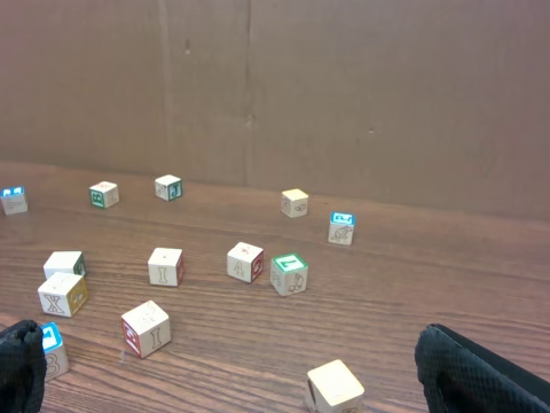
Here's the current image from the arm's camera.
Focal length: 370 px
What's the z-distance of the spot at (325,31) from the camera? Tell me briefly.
The camera is separated from the spot at (325,31) by 52.2 cm.
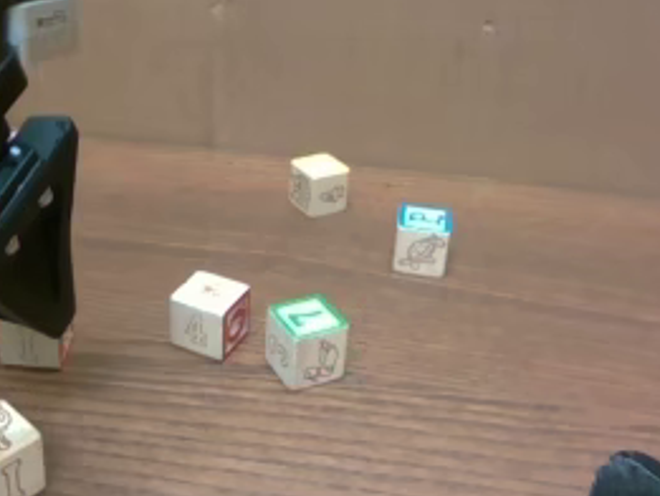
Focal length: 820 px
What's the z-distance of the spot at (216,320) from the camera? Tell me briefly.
The camera is separated from the spot at (216,320) by 39.6 cm.
